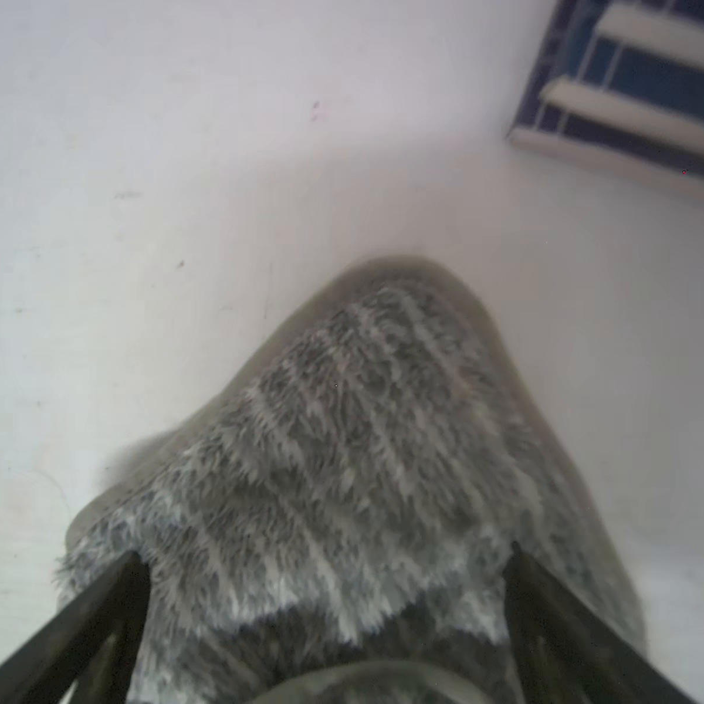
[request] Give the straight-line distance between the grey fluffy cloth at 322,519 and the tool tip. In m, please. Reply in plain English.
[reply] Straight-line range from the fingertips to the grey fluffy cloth at 322,519: 0.013m.
